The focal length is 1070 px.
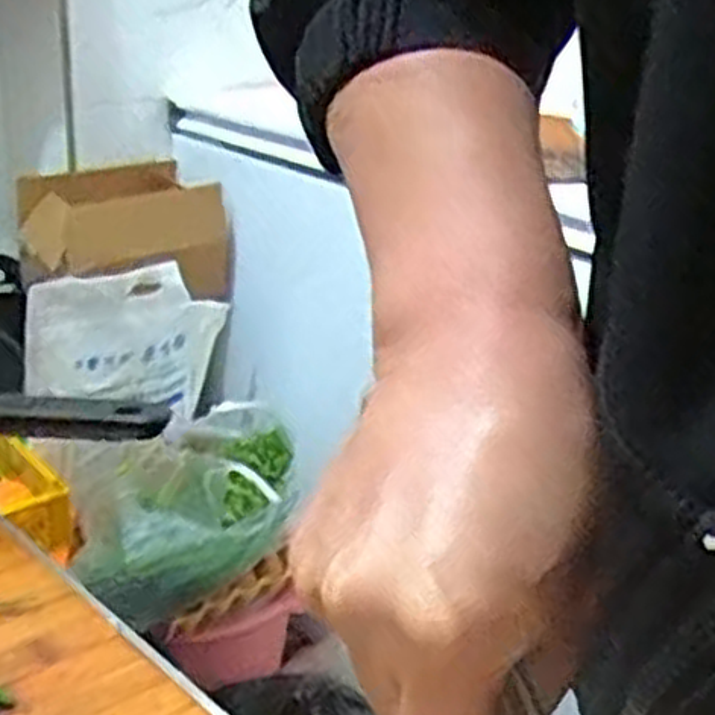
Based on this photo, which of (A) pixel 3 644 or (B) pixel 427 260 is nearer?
(B) pixel 427 260

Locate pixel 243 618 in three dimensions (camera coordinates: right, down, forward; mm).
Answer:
(-163, 373, 1499)

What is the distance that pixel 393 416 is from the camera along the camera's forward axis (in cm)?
25.9

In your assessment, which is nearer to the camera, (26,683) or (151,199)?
(26,683)

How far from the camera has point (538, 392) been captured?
24.9cm

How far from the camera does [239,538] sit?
1.238 m

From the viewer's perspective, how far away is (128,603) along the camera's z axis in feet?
4.093

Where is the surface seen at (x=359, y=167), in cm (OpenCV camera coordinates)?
(0.0, -5.4, 31.1)

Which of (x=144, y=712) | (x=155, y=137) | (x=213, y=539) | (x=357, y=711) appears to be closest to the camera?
(x=144, y=712)

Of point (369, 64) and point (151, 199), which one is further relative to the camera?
point (151, 199)

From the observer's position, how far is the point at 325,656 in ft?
5.351

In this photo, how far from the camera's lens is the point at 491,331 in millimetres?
259

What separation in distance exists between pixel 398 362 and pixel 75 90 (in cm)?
141.1

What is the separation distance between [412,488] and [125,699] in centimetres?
29.3

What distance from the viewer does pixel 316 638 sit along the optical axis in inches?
68.10

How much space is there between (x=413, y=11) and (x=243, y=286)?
142.6cm

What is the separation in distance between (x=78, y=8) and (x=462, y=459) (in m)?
1.433

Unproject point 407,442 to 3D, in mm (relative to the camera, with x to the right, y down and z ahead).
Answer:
(12, 20, 251)

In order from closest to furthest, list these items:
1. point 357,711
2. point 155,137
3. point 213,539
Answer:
point 213,539
point 357,711
point 155,137

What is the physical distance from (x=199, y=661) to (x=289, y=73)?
1.260 metres

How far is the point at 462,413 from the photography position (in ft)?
0.820

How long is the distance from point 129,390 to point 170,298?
0.491ft

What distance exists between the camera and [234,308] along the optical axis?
67.40 inches
